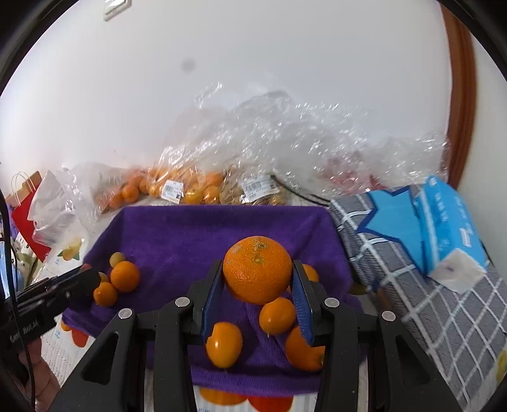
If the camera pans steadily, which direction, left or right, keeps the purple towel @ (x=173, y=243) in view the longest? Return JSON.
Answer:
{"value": "left"}
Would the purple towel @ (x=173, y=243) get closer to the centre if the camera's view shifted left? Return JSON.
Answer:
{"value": "yes"}
